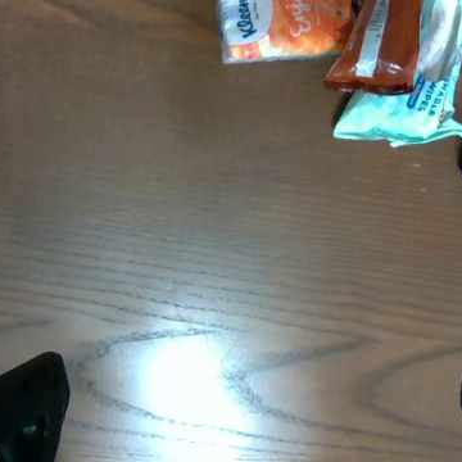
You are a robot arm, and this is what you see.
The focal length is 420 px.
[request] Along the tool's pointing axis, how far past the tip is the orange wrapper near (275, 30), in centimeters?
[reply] Around 17.5 centimeters.
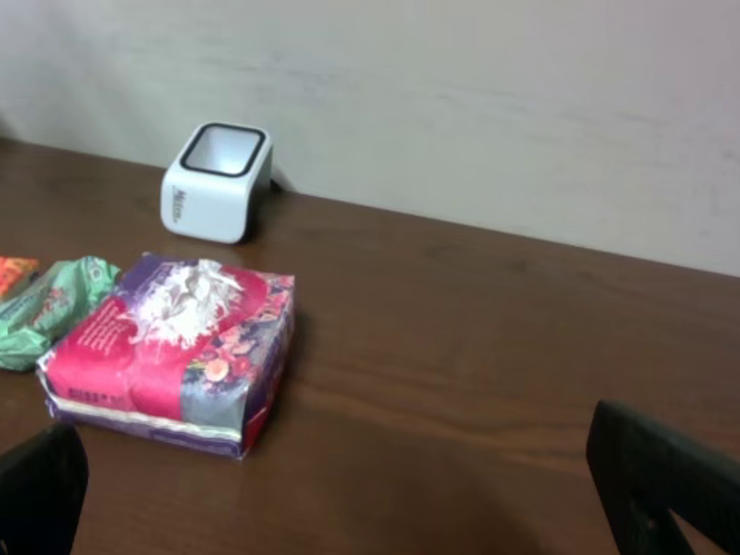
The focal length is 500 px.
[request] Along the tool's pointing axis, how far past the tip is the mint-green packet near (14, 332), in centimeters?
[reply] Around 19.0 centimeters.
